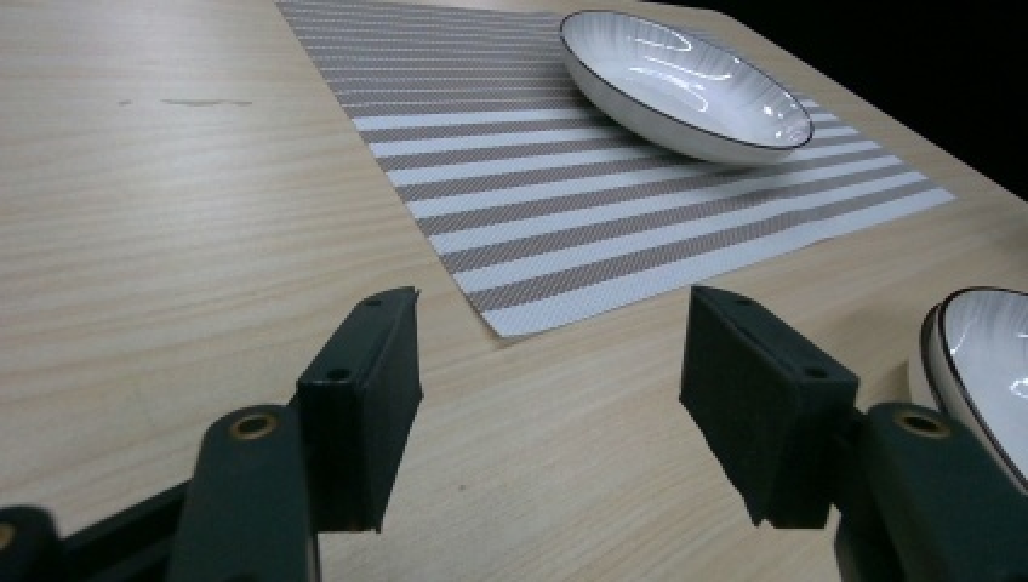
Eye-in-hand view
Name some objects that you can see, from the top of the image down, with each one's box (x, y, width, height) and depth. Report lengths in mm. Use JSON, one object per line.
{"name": "striped placemat", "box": [279, 0, 674, 337], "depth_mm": 255}
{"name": "white bowl", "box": [560, 10, 255, 155], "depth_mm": 405}
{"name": "white bowl", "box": [909, 286, 119, 206], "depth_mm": 234}

